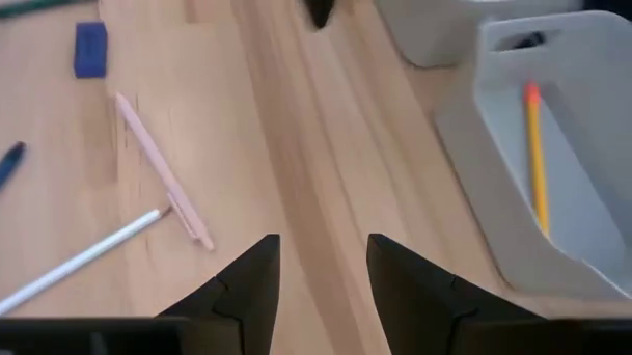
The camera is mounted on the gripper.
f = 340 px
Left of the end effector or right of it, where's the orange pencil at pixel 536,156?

Hmm, right.

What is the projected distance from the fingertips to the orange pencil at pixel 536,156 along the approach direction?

Looks like 18.4 cm.

